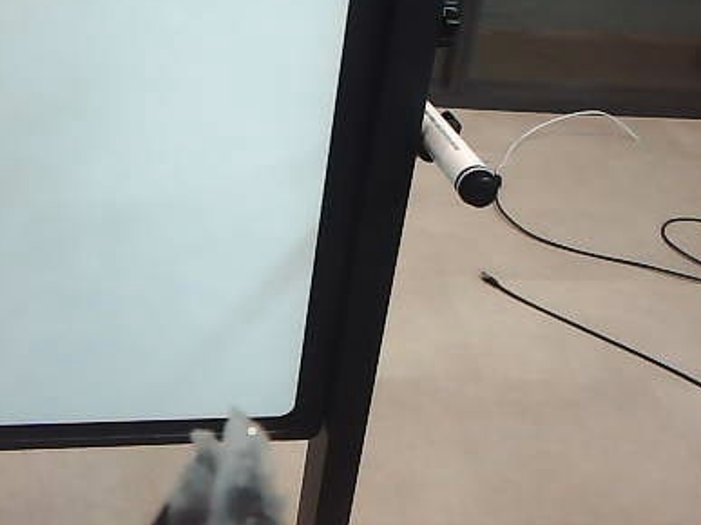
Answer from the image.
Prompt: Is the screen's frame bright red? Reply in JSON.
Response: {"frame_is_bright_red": false, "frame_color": "black"}

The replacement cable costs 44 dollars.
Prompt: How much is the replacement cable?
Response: 44 dollars

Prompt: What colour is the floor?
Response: The floor is beige.

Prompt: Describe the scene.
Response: A large pale panel with a dark border fills the left side of the view, with a white cylinder with a dark end sticking out from behind it. Thin cables lie across the plain surface on the right. Blurry gripper tips show at the bottom edge.

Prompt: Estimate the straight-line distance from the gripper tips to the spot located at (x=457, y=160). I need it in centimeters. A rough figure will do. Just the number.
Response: 24

